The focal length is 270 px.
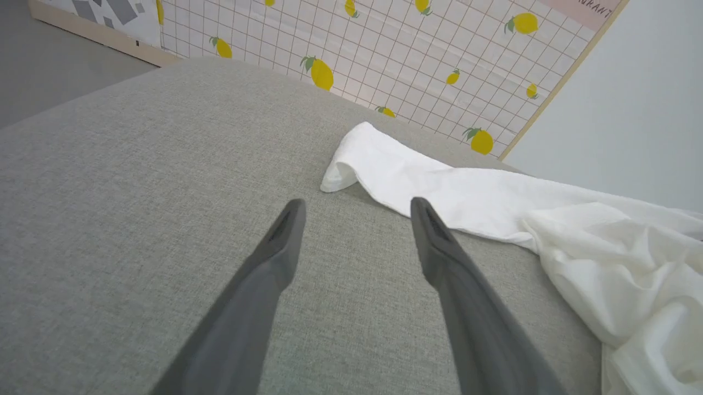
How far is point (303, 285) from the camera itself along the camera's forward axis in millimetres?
160

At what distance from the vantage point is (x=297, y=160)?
240 millimetres

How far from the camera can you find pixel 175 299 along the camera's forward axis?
0.136 m

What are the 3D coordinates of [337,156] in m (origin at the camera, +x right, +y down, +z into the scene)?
(-0.011, -0.024, 0.210)

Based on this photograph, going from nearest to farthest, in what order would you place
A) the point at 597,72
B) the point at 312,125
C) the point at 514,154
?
the point at 312,125 < the point at 597,72 < the point at 514,154

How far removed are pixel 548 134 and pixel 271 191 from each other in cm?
101.9

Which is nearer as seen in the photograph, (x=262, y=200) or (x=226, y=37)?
(x=262, y=200)

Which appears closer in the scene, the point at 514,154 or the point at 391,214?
the point at 391,214

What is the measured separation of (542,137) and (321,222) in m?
0.994

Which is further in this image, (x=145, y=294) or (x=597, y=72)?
(x=597, y=72)

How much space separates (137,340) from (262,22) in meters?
0.909

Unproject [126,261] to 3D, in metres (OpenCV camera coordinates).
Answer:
(-0.123, 0.041, 0.142)

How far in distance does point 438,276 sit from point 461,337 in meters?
0.020

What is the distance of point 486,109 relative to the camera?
2.773 feet

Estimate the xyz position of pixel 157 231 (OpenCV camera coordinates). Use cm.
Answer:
(-11.8, 2.7, 15.9)

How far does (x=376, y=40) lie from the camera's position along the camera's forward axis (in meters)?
0.783

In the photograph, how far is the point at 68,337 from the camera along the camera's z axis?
0.367 ft

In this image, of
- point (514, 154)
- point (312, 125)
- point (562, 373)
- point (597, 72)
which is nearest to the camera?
point (562, 373)

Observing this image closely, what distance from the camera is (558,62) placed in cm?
73.5

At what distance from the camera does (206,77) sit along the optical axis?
1.049 feet

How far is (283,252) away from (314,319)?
0.088 metres

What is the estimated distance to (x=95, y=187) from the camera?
168 millimetres

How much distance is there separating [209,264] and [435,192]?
0.638 ft
